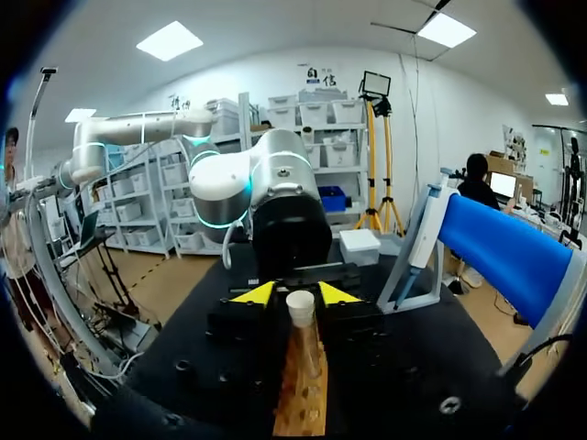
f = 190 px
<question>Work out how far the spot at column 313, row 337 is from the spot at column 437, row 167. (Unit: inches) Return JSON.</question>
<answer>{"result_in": 114.5}</answer>
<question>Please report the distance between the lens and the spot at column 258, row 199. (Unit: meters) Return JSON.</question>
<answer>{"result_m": 0.234}</answer>
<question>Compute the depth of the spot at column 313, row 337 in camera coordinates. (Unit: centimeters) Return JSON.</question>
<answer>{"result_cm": 14.4}</answer>
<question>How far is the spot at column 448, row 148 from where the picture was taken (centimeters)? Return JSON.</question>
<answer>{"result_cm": 204.4}</answer>
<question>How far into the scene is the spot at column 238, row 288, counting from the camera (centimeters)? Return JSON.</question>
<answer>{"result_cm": 17.7}</answer>
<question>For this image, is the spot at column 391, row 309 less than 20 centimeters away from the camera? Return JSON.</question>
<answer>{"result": false}</answer>
